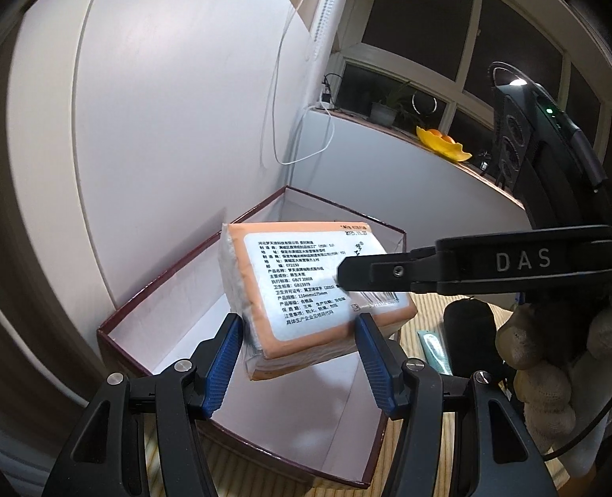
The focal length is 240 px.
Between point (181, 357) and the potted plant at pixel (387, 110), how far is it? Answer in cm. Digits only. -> 126.9
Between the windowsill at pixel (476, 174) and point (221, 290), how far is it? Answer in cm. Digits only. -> 80.4
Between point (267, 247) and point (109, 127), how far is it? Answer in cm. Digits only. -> 11.9
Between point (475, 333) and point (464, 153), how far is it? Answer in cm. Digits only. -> 56.8
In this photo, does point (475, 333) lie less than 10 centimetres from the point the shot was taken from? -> Nope
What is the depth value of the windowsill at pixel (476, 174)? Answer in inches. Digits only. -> 24.9
